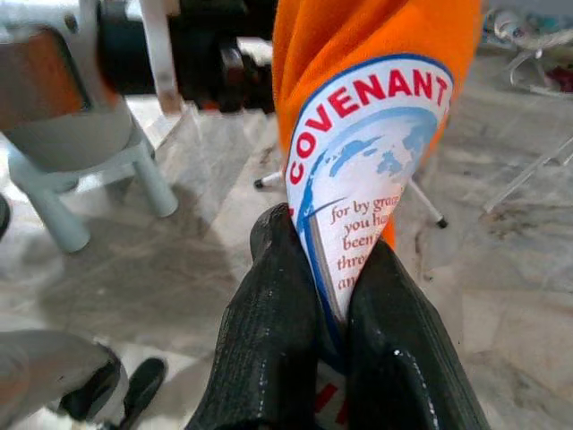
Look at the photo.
Please give distance of pixel <541, 348> from pixel <26, 216>. (Unit: cm) Reply in plain English.
Answer:
Measured point to point, pixel <541, 348> and pixel <26, 216> are 142.8 cm apart.
How far away does pixel <26, 216> sit from the point where this was shot, in cm? Reply in plain English.
Answer:
From where the picture was taken, pixel <26, 216> is about 103.4 cm away.
Does pixel <372, 71> sit beyond the 3 cm mark from the camera?
Answer:
Yes.
How far apart, point to point, are pixel <415, 239> and pixel <524, 338>, in cm? Reply in plain English.
Answer:
Measured point to point, pixel <415, 239> and pixel <524, 338> are 36.1 cm apart.
